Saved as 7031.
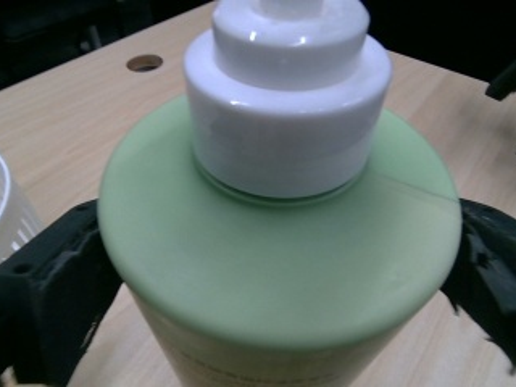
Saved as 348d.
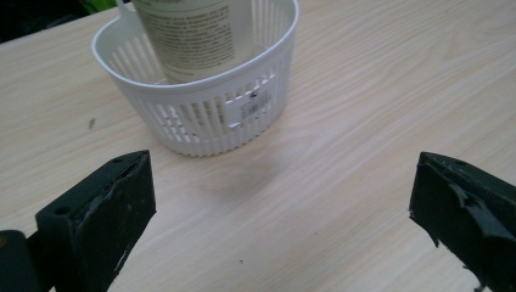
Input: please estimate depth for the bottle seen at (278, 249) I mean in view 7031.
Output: 6.3 cm.
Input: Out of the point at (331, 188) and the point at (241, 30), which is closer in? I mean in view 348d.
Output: The point at (241, 30).
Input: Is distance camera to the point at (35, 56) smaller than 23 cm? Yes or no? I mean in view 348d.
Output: No.
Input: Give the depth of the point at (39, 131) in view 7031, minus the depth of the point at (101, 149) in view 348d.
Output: 10.6 cm.
